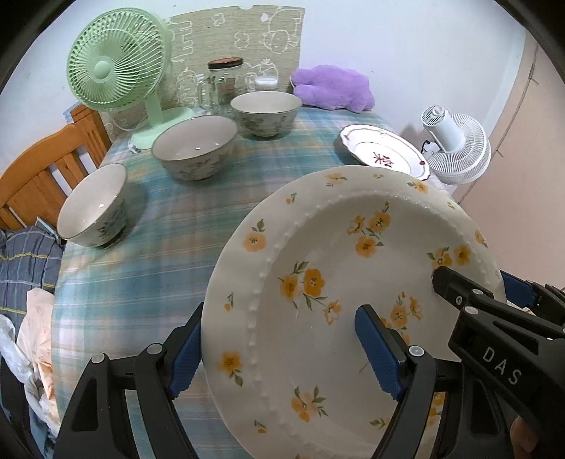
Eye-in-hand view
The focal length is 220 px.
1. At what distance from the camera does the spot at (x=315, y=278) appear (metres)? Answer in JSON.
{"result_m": 0.122}
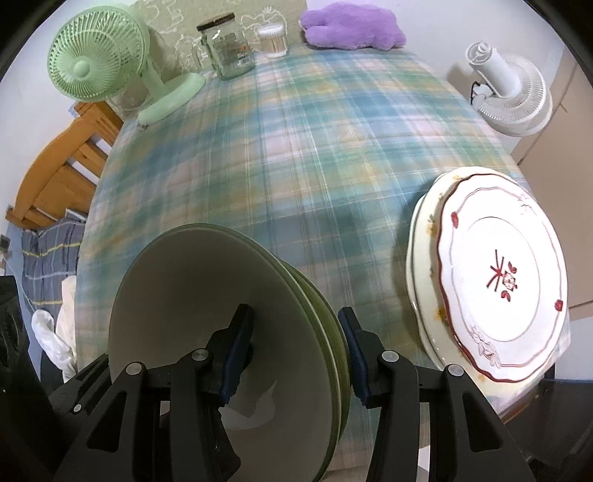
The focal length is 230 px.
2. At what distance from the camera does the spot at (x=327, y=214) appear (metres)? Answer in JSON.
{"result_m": 0.208}
